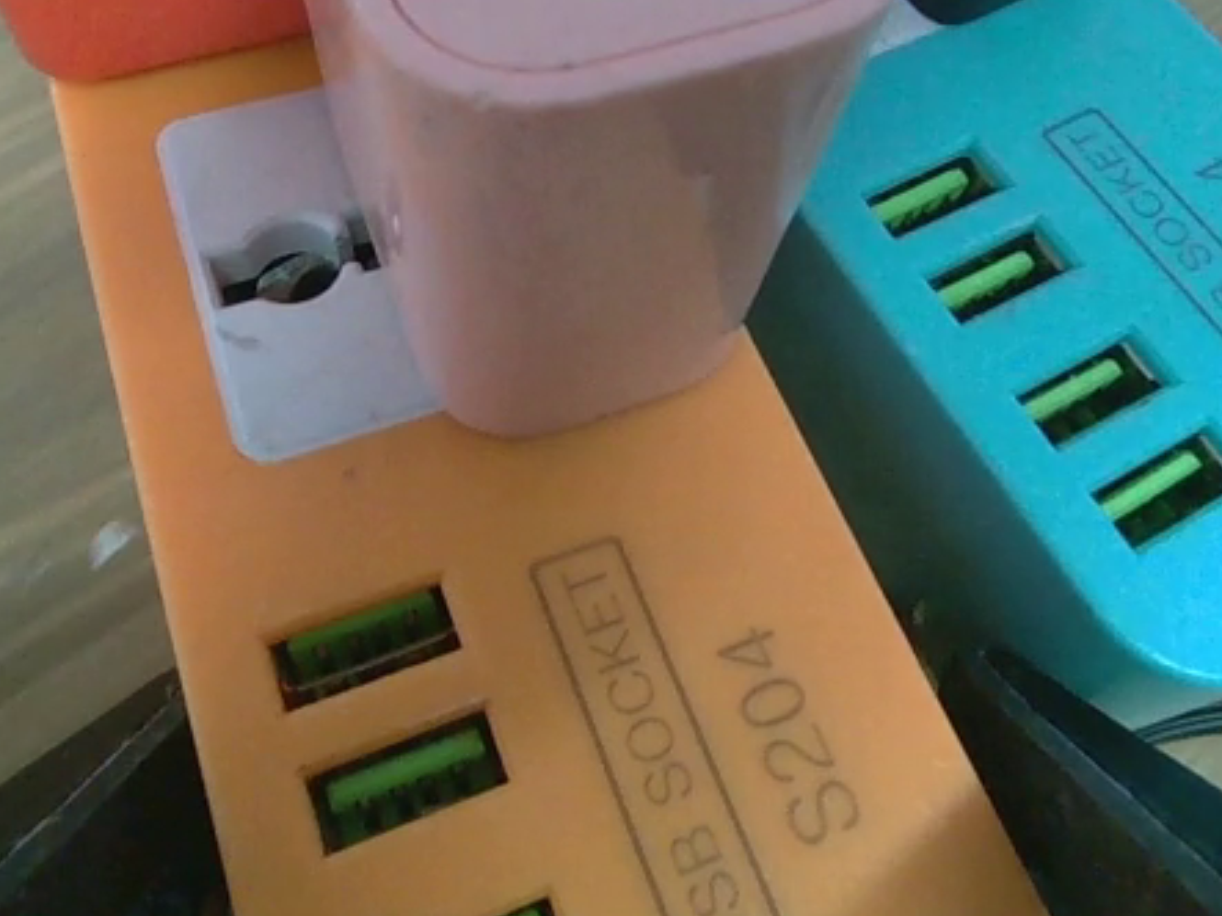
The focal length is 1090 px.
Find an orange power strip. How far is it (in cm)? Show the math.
Position in the image: (594, 727)
Endpoints: (173, 627), (822, 480)
Size in the image = sqrt((822 - 173)^2 + (627 - 480)^2) = 665 px
Real size ≈ 4.7 cm
Distance = focal length * real size / size in the image = 1090 * 4.7 / 665 = 7.7 cm
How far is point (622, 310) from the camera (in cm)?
6.6
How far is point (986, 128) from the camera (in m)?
0.10
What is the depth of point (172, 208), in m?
0.09
